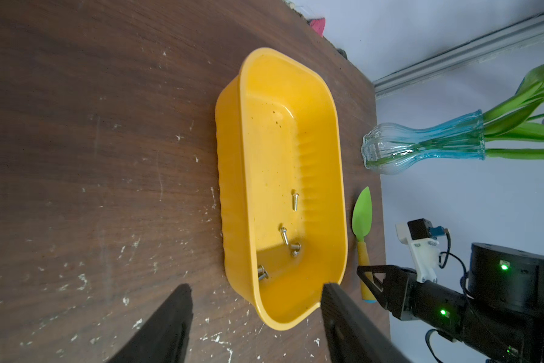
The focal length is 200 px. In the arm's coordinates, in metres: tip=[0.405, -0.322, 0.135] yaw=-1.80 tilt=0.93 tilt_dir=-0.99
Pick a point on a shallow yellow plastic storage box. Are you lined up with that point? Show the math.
Shallow yellow plastic storage box: pixel (277, 134)
Going straight down, the gripper lands at: (163, 255)
Gap right in the picture ≈ 0.146 m
Gap up in the picture ≈ 0.138 m
Picture right, in the arm's axes = (cos(yaw), sin(yaw)) = (cos(-1.80), sin(-1.80)) = (-0.227, -0.974)
Picture up, in the arm's axes = (-sin(yaw), cos(yaw)) = (0.974, -0.227)
Move = gap right × picture right + gap up × picture up = 0.146 × (-0.227, -0.974) + 0.138 × (0.974, -0.227) = (0.101, -0.174) m
Target = tip + move = (0.405, -0.322) + (0.101, -0.174) = (0.506, -0.496) m
Distance to move = √(0.101² + (-0.174)²) = 0.201 m
Lined up (within 0.02 m)? 0.201 ≥ 0.02, so no
